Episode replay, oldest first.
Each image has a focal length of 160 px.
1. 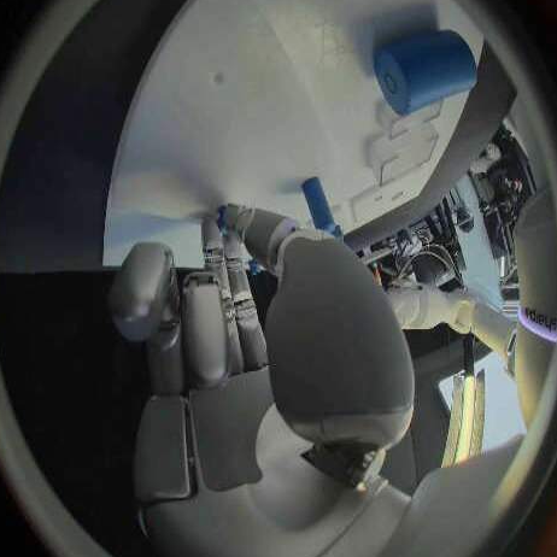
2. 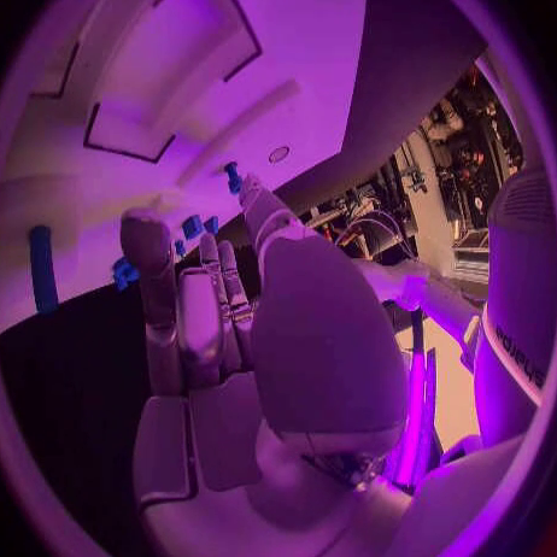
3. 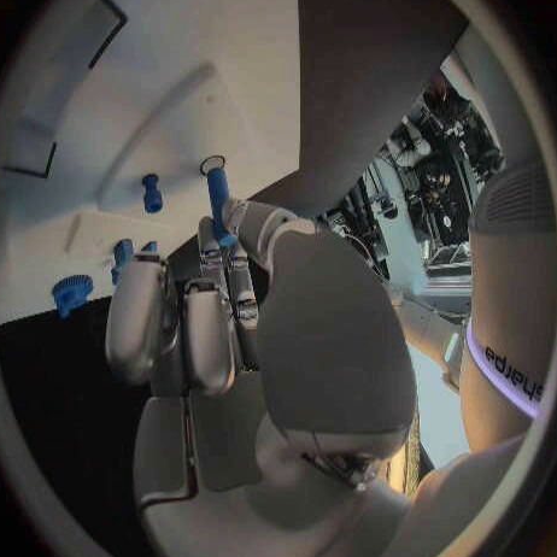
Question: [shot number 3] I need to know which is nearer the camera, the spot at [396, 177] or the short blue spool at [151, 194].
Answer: the short blue spool at [151, 194]

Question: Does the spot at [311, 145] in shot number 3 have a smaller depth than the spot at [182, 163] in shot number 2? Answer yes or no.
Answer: no

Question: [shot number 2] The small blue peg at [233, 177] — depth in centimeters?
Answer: 12.1 cm

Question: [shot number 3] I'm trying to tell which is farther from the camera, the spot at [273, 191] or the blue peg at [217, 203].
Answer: the spot at [273, 191]

